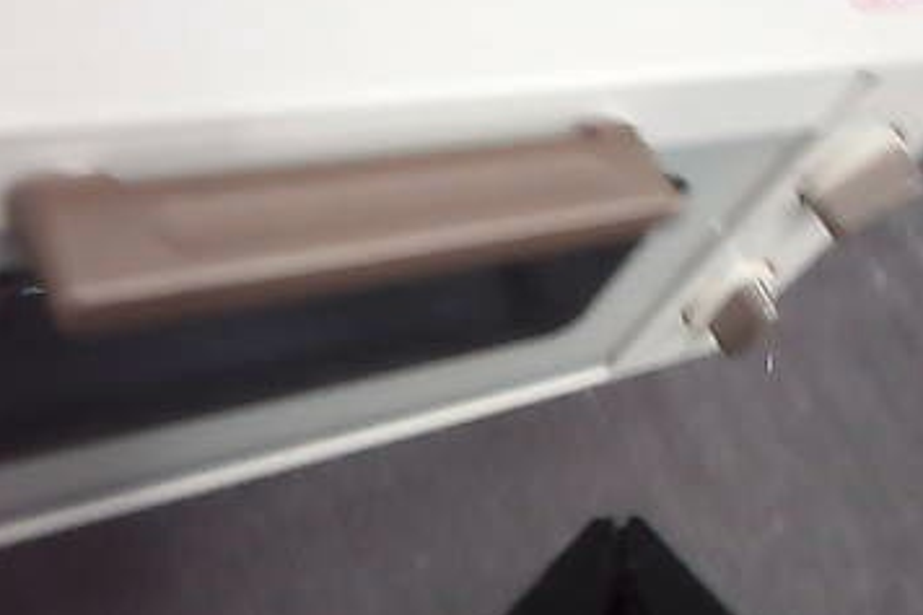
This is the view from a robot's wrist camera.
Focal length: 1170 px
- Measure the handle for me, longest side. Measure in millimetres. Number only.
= 133
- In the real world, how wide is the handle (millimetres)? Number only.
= 26
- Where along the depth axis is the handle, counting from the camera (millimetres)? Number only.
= 200
